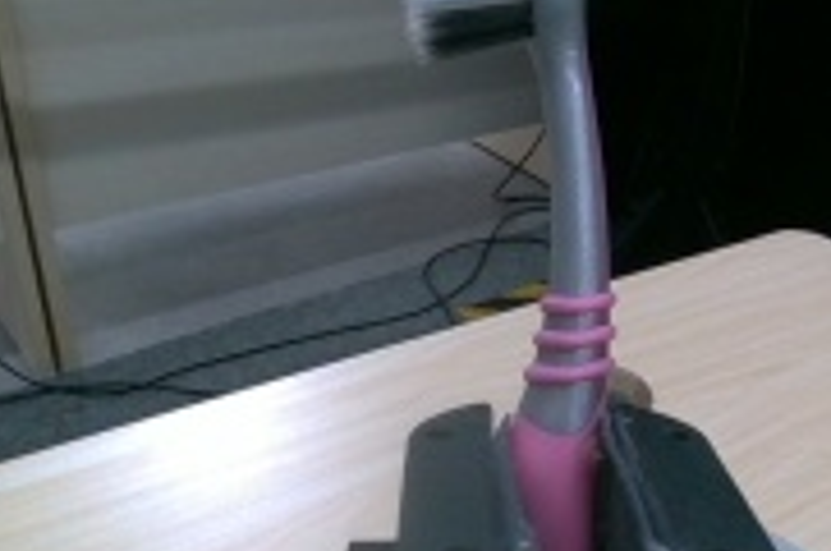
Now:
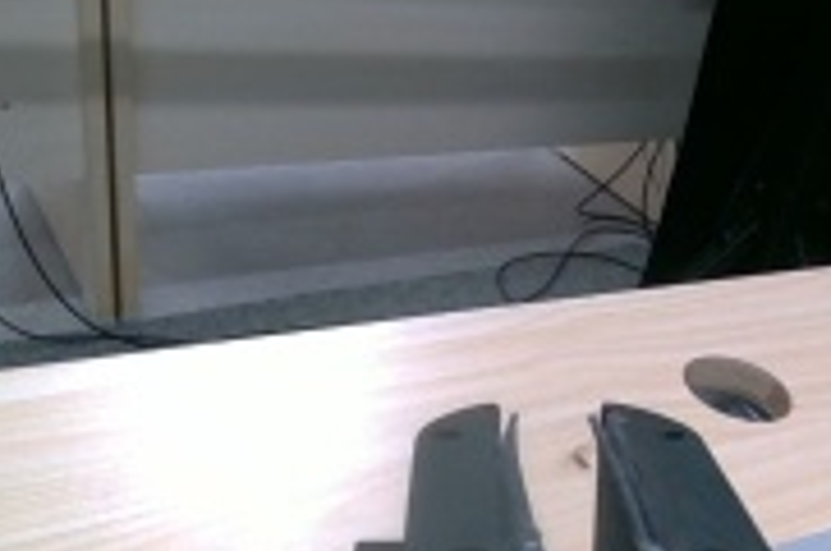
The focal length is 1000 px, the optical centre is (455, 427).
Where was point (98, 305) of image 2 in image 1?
[37, 360]
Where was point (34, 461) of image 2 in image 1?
out of view
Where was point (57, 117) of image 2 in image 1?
out of view
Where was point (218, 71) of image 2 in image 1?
[118, 118]
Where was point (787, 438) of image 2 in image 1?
hidden
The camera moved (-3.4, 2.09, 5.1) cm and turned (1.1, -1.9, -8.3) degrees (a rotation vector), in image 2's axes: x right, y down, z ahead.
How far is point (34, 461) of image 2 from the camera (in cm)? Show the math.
Same point in image 1: out of view, so can't triangulate
Depth by eye ~ 33.3 cm
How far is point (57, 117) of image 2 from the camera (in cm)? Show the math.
Same point in image 1: out of view, so can't triangulate
Depth by eye ~ 130.5 cm
